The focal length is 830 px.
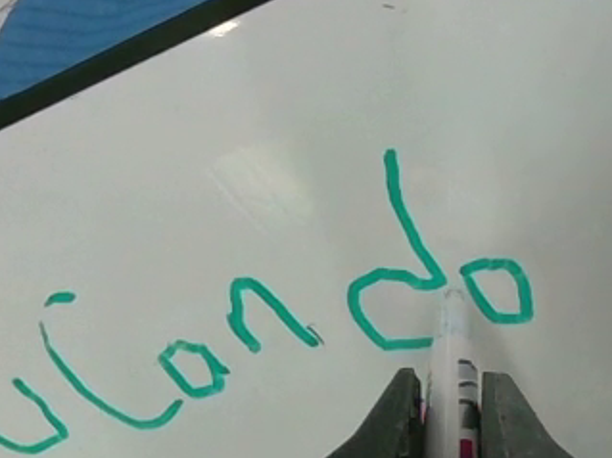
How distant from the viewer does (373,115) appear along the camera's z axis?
0.20m

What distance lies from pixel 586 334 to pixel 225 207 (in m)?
0.10

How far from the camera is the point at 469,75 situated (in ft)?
0.62

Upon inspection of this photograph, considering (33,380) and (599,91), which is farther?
(33,380)

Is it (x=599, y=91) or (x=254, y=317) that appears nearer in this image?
(x=599, y=91)

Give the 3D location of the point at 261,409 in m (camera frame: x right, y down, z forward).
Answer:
(-0.012, 0.051, 0.236)

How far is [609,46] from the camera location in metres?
0.18

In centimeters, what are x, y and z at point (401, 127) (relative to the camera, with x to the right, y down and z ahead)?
(2.3, -2.4, 19.6)

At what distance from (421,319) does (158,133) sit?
7.9 centimetres

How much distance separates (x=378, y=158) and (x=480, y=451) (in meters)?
0.09

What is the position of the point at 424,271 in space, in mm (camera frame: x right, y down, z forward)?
(31, 11, 210)

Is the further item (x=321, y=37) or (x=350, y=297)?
(x=350, y=297)

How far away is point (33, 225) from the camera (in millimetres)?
224

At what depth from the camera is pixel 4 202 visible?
0.22 m

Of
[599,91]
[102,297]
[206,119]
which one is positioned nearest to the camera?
[599,91]

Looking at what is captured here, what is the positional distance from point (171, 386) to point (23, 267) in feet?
0.16

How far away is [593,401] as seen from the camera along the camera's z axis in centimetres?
21.8

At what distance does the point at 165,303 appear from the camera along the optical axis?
227 millimetres

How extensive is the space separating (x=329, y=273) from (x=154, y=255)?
4.5cm

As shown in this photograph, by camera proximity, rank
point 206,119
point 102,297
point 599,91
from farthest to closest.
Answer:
point 102,297 > point 206,119 > point 599,91

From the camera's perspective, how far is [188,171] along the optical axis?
0.691 ft

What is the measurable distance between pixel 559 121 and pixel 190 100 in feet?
0.28

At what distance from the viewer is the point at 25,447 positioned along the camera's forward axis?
0.26 metres
